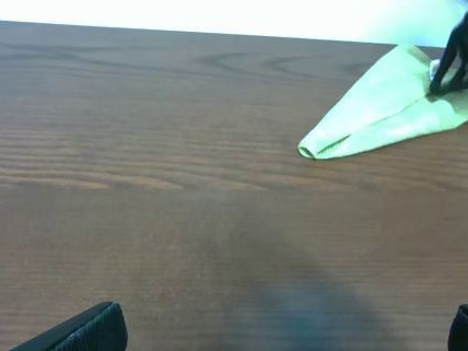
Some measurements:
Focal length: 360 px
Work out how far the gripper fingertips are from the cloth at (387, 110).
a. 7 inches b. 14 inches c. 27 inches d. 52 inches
b. 14 inches
